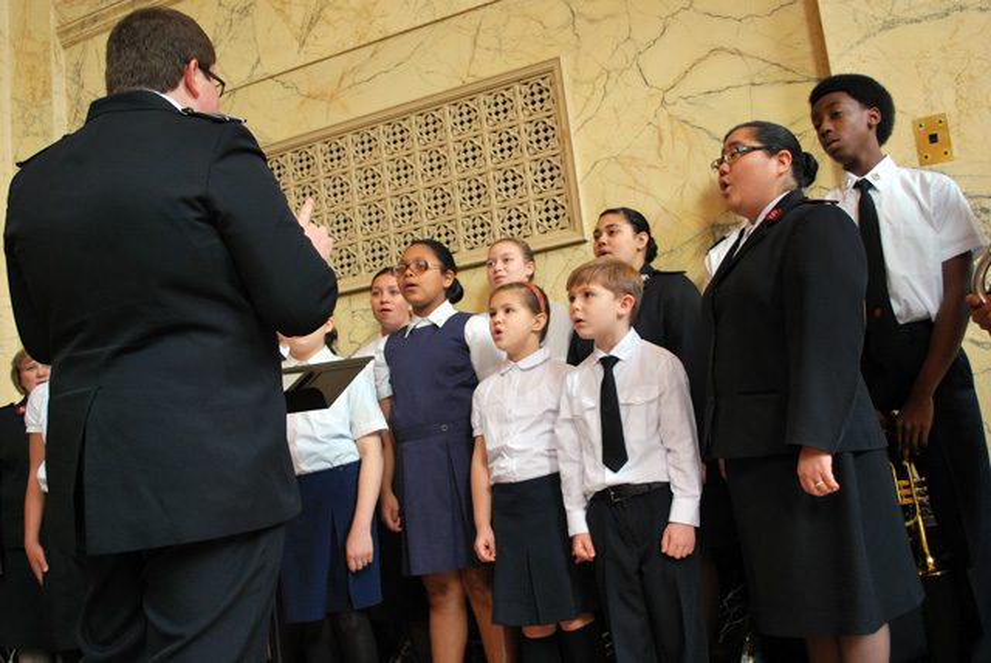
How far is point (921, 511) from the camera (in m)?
2.447
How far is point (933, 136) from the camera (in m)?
3.184
